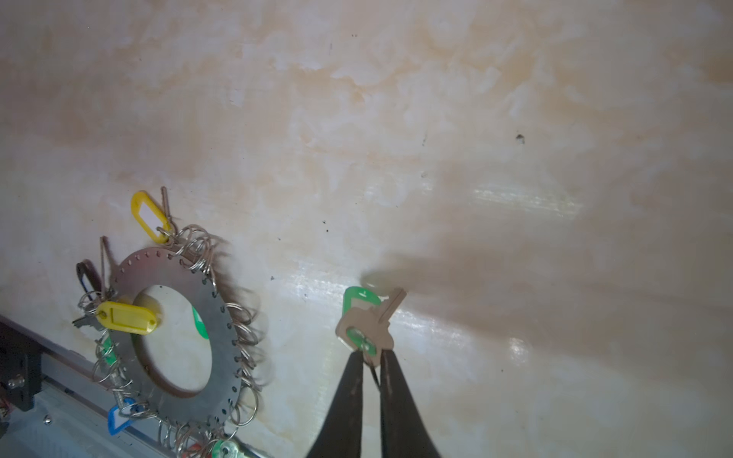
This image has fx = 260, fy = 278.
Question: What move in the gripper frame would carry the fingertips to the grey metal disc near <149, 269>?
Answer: 16.6 centimetres to the left, 3.3 centimetres down, 9.8 centimetres forward

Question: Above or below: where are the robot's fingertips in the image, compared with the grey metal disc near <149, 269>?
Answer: Below

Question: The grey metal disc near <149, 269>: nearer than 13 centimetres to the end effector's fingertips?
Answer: No

